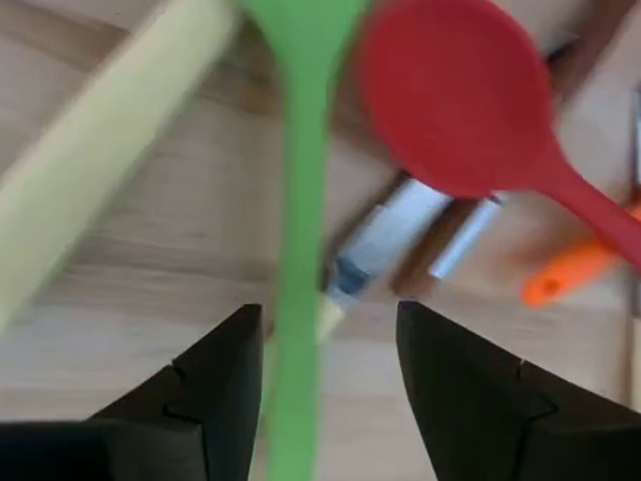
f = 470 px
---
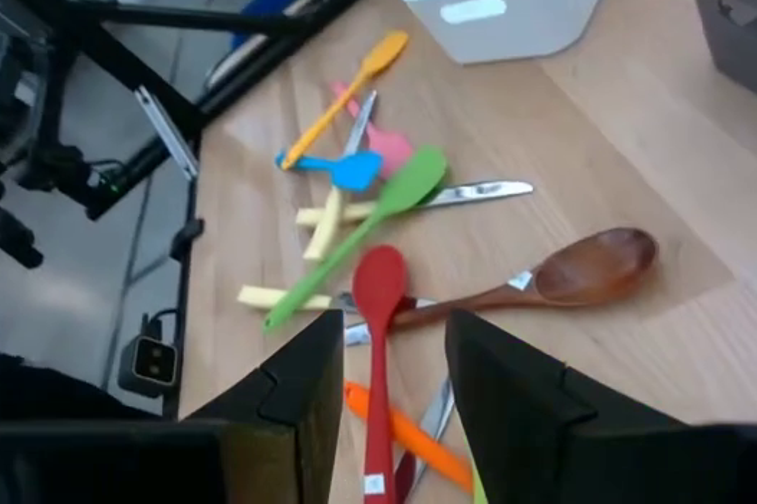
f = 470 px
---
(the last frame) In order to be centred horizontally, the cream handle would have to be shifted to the right.
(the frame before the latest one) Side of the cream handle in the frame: left.
